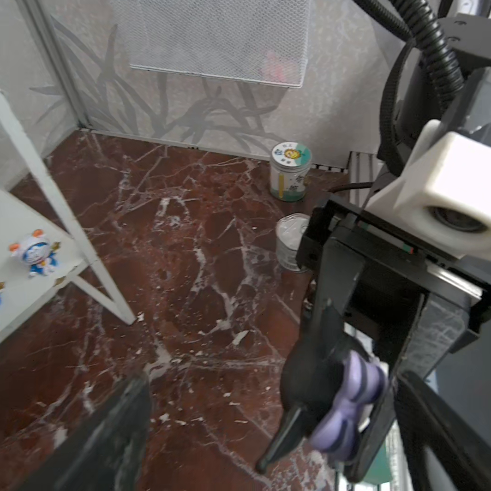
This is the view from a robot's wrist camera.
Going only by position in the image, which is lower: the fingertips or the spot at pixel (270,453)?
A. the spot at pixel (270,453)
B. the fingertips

A

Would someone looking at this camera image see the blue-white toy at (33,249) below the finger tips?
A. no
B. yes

A

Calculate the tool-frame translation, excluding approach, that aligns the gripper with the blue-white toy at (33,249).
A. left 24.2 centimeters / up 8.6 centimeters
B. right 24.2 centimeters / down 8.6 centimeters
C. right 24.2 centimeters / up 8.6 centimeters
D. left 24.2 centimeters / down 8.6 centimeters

D

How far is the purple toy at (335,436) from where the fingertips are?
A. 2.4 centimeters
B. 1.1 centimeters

A

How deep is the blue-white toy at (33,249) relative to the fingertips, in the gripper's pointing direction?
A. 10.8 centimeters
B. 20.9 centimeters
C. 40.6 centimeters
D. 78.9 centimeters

B

